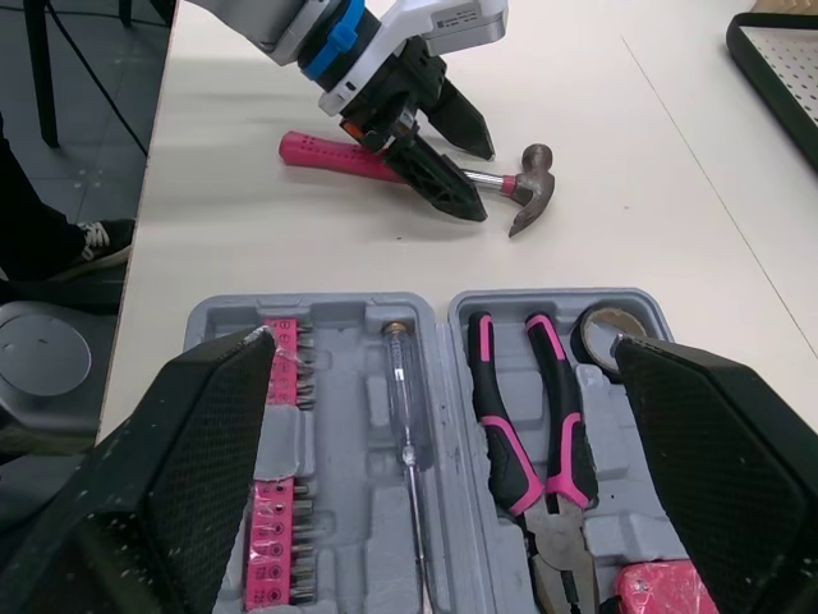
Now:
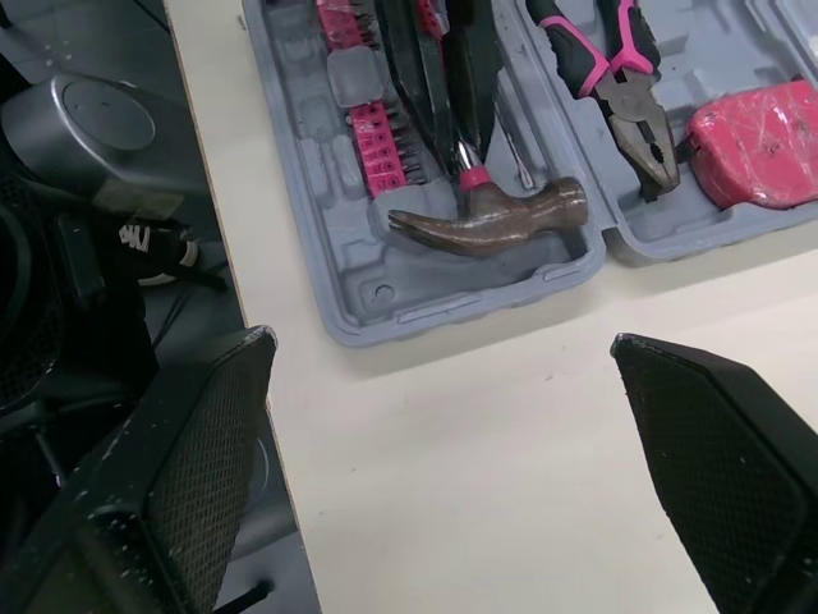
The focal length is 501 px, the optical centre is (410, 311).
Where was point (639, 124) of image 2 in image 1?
[563, 575]
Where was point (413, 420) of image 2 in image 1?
out of view
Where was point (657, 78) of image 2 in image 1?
[594, 506]
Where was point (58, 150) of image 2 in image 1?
out of view
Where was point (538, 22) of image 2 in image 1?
[480, 418]
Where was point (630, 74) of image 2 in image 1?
[564, 504]
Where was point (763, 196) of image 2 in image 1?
out of view
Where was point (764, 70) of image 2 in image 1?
hidden
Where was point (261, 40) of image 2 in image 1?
hidden
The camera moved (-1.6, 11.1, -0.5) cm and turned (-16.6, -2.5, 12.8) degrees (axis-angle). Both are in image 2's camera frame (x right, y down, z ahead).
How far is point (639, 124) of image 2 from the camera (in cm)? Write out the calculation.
Same point in image 1: (563, 575)
Lens distortion: small
With the camera's turn undone = (563, 575) rotated by (16.6, 2.5, -12.8) degrees = (608, 376)
Disparity in y = 376 − 124 = 252 px
Pixels from centre = 376 − 311 = 65 px
Depth = (focal length × move down − pixels from centre × move ahead) / disparity = (501 × 11.1 − 65 × (-0.5)) / 252 = (5561.1 − (-32.5)) / 252 = 5593.6 / 252 = 22.2 cm
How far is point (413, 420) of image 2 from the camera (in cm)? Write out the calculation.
Same point in image 1: out of view, so can't triangulate
Depth ≈ 20.8 cm
